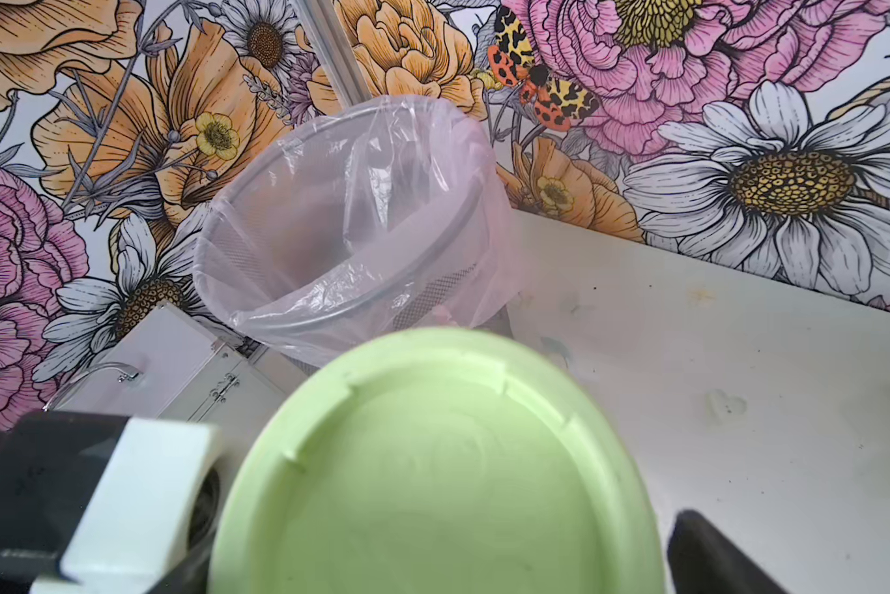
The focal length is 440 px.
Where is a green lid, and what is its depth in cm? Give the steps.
Pixel: (436, 517)
Edges: (230, 491), (644, 491)
Apparent size = 644 − 230 = 414 px
True size ≈ 7.6 cm
Distance = focal length × true size ÷ apparent size = 440 × 7.6 ÷ 414 = 8.1 cm
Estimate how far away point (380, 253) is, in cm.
28.8
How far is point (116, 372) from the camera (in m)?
0.488
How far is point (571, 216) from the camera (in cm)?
67.2
